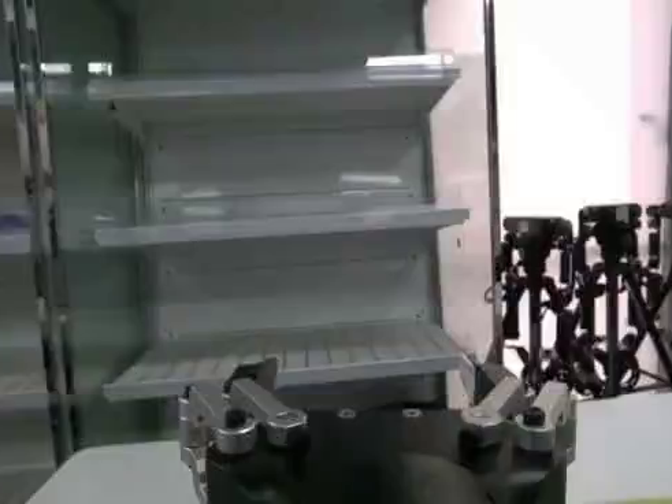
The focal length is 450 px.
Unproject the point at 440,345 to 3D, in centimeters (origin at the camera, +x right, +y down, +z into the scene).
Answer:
(28.2, 25.4, 121.5)

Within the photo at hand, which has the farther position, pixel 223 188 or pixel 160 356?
pixel 223 188

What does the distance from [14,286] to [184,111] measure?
2.522ft

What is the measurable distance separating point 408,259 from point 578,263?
0.497 metres

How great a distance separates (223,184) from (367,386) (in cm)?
79.8

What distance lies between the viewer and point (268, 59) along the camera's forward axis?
4.583 ft

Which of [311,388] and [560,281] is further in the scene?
[311,388]

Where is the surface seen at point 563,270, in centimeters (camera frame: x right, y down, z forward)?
(58.3, 4.7, 114.5)

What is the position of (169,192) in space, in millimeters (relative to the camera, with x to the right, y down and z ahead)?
(-523, -186, 1423)

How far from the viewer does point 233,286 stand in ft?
4.704

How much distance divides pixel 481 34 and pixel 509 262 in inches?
25.79

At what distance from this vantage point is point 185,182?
142.7 centimetres

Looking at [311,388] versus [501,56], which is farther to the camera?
[501,56]

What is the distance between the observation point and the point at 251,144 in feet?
4.721

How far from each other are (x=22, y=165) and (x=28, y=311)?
2.249 ft

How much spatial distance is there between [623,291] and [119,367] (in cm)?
145.7

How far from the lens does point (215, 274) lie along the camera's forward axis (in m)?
1.427

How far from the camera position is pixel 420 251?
1476mm

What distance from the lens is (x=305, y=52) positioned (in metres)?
1.400

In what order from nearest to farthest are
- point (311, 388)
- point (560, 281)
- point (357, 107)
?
point (560, 281), point (357, 107), point (311, 388)

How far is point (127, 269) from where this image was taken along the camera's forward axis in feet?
4.253

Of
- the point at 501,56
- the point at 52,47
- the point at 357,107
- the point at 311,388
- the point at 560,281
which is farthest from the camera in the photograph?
the point at 501,56

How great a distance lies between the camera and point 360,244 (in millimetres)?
1458
